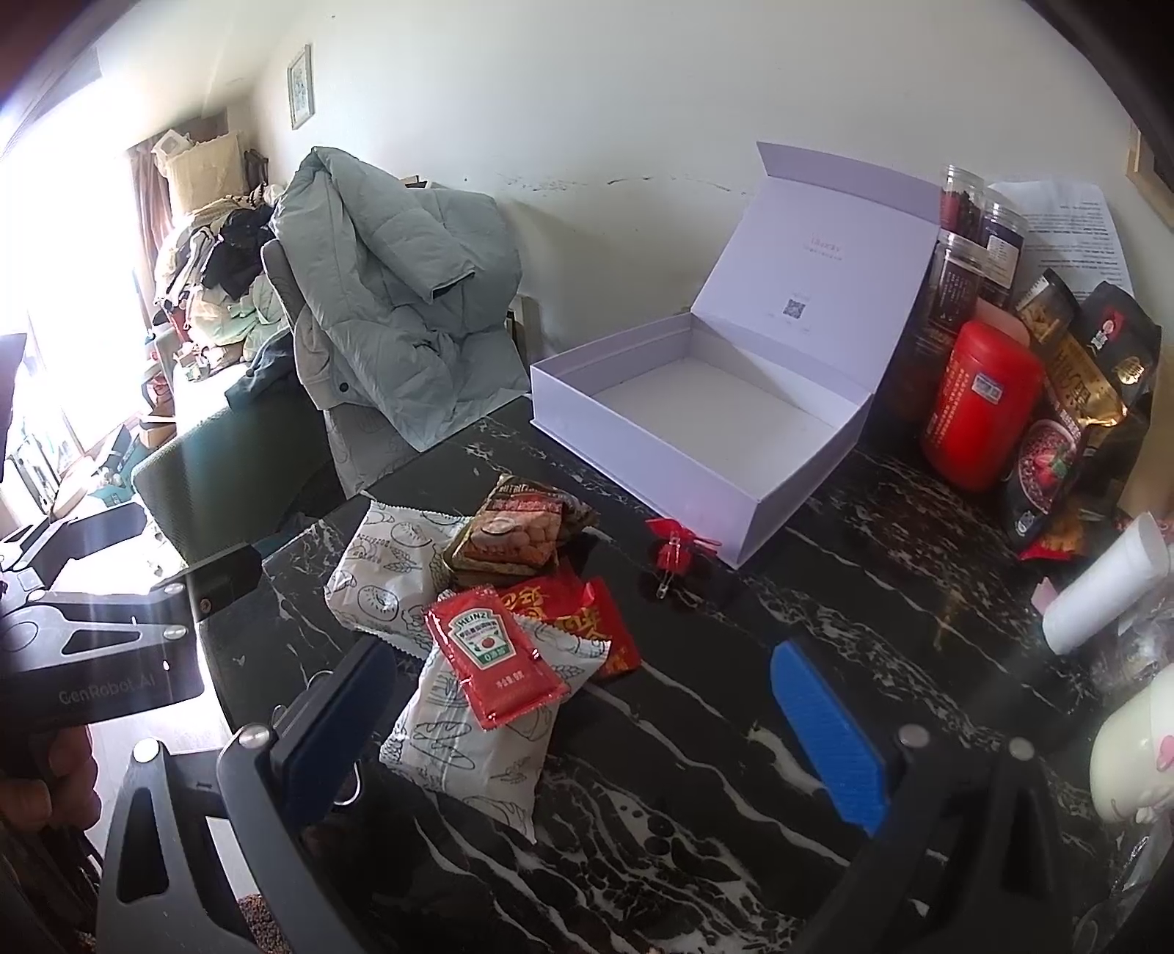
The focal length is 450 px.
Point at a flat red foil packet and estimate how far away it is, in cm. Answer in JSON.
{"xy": [587, 616], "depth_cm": 21.8}
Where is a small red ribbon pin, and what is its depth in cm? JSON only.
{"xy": [676, 551], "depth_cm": 26.7}
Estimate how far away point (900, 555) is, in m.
0.285
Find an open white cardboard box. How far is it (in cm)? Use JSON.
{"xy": [660, 470], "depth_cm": 29.8}
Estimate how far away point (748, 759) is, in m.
0.195
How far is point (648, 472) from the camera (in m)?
0.310
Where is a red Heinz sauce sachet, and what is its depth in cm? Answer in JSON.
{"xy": [495, 660], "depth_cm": 17.7}
